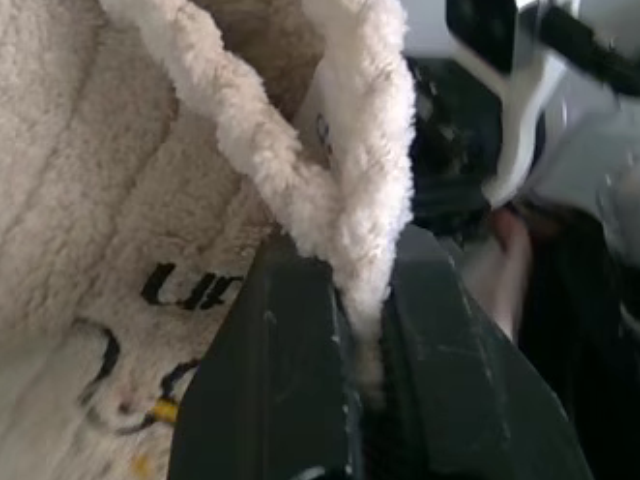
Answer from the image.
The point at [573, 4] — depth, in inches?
Its depth is about 10 in.
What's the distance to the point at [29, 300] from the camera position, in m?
Maybe 0.11 m.
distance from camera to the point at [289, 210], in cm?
Somewhere near 8 cm.
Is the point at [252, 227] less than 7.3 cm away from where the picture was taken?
No
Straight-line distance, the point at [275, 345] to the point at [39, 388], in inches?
I get 3 in.
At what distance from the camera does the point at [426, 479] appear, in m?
Roughly 0.06 m from the viewpoint.
